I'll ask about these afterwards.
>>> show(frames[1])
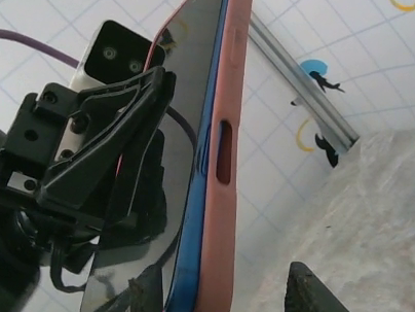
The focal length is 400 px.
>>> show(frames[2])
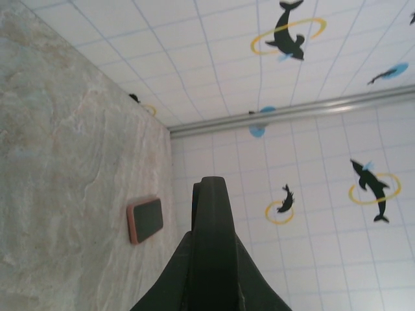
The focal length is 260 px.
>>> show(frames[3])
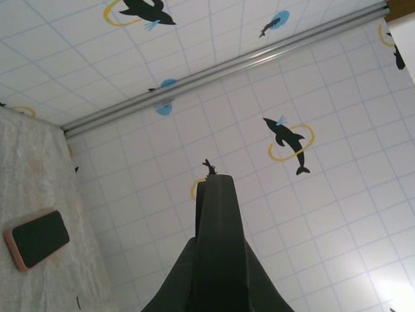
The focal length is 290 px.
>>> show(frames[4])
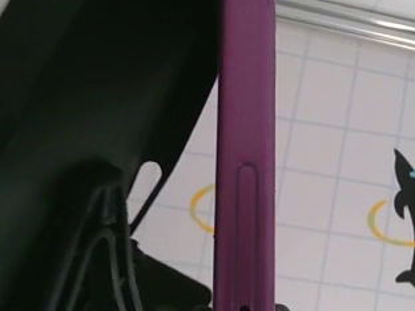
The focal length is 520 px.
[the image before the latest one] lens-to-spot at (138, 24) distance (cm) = 50.3
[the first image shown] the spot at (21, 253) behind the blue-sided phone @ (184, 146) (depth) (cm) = 14.8
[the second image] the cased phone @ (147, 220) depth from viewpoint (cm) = 51.1
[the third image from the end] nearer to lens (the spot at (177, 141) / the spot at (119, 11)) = spot at (119, 11)
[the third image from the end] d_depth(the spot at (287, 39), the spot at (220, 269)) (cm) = 38.7
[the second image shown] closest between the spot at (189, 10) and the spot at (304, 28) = spot at (189, 10)
